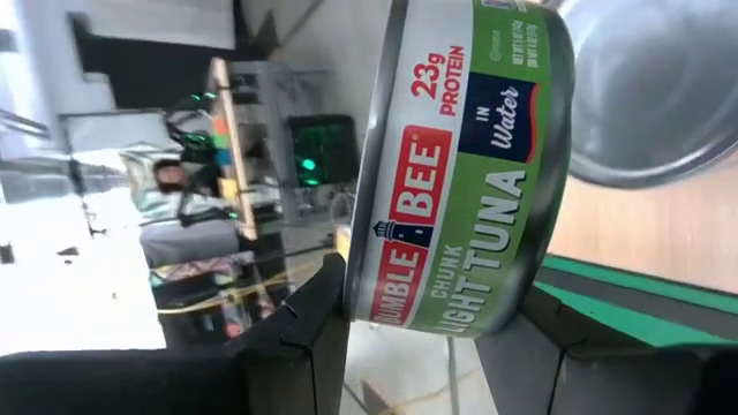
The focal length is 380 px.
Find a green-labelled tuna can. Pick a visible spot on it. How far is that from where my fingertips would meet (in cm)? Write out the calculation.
Where the fingertips would meet: pixel (407, 276), depth ≈ 11.0 cm
Green-labelled tuna can: pixel (468, 173), depth ≈ 7.0 cm
Ahead = object depth - fingertip depth = 7.0 - 11.0 = -4.0 cm
Right of the fingertips ≈ 0.8 cm
Down from the fingertips ≈ -2.6 cm
Total distance = √(ahead² + right² + down²) = √((-4.0)² + 0.8² + (-2.6)²) = 4.8 cm
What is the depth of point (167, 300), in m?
2.627
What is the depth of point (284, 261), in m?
3.029
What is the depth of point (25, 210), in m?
3.290
